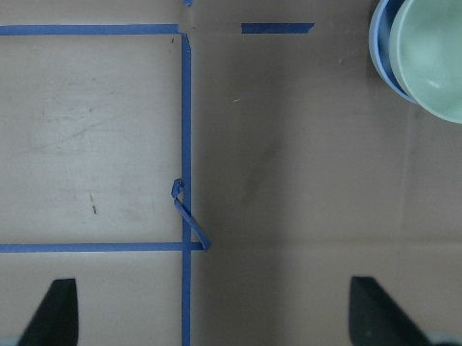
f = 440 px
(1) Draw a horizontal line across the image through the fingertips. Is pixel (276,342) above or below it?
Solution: below
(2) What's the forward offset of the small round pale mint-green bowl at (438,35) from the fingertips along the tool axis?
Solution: 11.7in
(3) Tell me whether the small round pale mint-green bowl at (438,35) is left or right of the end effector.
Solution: right
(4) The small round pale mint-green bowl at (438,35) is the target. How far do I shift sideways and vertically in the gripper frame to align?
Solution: 9.7in to the right / 4.5in up
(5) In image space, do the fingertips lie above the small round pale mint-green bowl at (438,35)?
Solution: no
